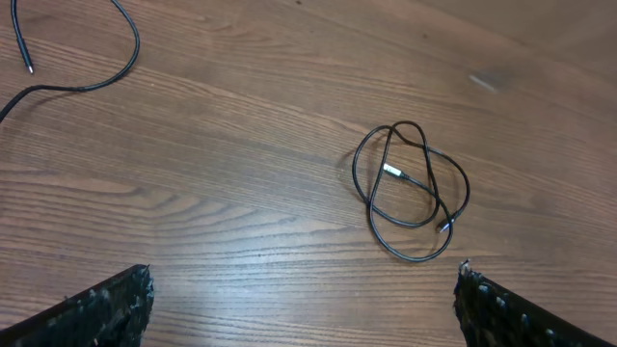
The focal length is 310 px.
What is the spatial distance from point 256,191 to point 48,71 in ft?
0.918

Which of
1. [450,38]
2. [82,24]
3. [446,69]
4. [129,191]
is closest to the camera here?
[129,191]

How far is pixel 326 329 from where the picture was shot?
0.349 meters

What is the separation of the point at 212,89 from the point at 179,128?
0.076 metres

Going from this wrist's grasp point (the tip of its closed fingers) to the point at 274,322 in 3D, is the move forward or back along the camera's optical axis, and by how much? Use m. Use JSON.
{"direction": "forward", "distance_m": 0.240}

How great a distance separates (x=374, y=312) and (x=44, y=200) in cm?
37.7

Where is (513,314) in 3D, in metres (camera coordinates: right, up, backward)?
(0.046, -0.031, -0.069)

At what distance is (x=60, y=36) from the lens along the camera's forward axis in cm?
38.4

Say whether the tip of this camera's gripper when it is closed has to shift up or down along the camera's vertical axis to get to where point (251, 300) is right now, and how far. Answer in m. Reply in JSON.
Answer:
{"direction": "down", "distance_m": 0.102}

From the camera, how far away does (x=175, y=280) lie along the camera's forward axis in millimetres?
321

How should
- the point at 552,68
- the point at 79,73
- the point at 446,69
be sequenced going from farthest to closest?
the point at 552,68
the point at 446,69
the point at 79,73

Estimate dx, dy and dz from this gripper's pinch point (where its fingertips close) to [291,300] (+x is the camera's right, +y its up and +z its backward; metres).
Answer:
(-0.019, -0.107, -0.254)

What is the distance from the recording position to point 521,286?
0.461 meters

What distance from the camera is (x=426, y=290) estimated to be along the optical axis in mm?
409

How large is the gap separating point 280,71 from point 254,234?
25.1 centimetres

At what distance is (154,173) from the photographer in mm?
357

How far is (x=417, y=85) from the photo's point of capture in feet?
1.854

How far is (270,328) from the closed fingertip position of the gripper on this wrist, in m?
0.273

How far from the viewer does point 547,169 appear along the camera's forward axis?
0.590m

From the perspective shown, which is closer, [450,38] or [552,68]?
[450,38]

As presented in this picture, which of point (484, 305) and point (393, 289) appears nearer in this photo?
point (484, 305)

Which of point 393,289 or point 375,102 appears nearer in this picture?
point 393,289

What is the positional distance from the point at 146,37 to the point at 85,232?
27.0 cm

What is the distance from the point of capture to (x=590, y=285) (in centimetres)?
50.8

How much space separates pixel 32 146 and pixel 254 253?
0.852 feet

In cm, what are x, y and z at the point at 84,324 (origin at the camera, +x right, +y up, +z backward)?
(-4.8, -3.2, -6.7)

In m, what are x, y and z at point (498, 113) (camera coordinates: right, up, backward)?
(0.372, 0.120, -0.610)
